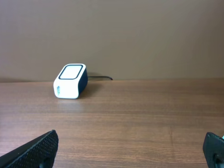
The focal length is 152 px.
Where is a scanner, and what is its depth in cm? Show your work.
Pixel: (70, 81)
Edges: (54, 81), (87, 81)
Apparent span = 87 - 54 = 33 px
Actual span ~ 11.3 cm
Distance = focal length * actual span / apparent span = 152 * 11.3 / 33 = 52.0 cm
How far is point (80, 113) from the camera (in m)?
0.445
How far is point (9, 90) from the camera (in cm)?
60.6
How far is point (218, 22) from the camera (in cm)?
52.8
